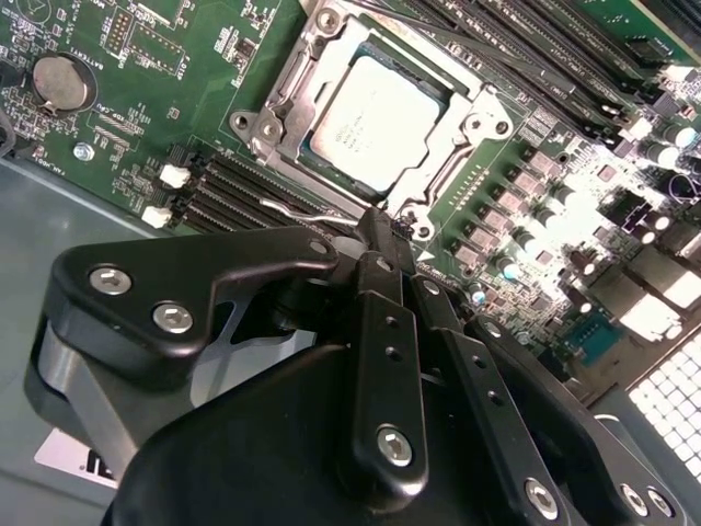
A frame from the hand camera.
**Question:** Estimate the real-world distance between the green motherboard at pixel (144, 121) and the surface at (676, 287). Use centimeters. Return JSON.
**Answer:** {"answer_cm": 23.9}

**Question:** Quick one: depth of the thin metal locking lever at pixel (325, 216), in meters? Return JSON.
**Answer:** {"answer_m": 0.197}

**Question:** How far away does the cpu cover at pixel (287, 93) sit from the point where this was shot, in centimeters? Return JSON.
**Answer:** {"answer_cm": 17.0}

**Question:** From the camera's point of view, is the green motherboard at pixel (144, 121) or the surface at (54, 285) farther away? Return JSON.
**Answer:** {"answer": "green motherboard at pixel (144, 121)"}

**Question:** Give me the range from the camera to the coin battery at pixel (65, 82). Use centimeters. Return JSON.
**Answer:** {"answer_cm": 16.7}

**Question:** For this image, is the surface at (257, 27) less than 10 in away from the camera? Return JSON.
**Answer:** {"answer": true}

